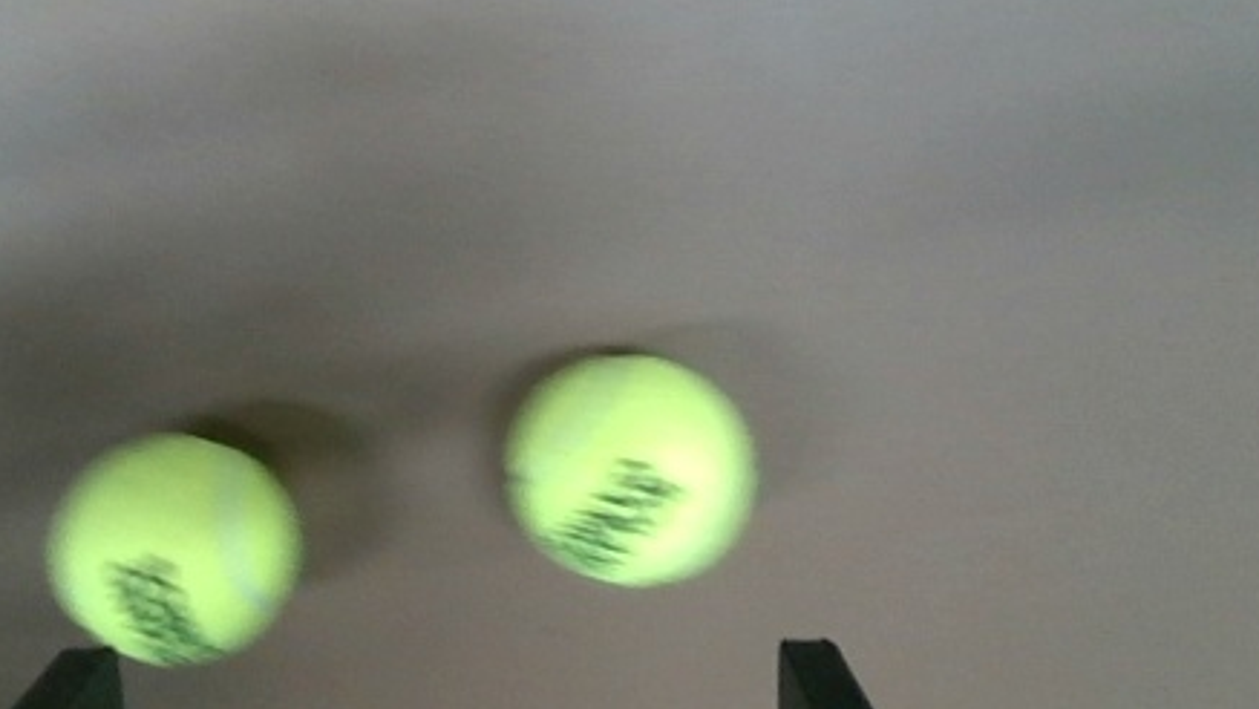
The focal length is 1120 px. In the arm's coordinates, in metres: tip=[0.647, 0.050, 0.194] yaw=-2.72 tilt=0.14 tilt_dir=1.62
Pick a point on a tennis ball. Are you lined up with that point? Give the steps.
Tennis ball: at (177, 534)
Spot straight below the gripper: (516, 293)
Offset right in the image ≈ -0.095 m
Offset up in the image ≈ -0.055 m
Image right, in the arm's axes = (cos(yaw), sin(yaw)) = (cos(-2.72), sin(-2.72)) = (-0.912, -0.409)
Image up, in the arm's axes = (-sin(yaw), cos(yaw)) = (0.409, -0.912)
Move = offset right · image right + offset up · image up = -0.095 · (-0.912, -0.409) + (-0.055) · (0.409, -0.912) = (0.064, 0.089) m
New position = tip + move = (0.647, 0.050) + (0.064, 0.089) = (0.711, 0.139) m
Distance to move = √(0.064² + 0.089²) = 0.110 m
Lined up (within 0.02 m)? 0.110 ≥ 0.02, so no
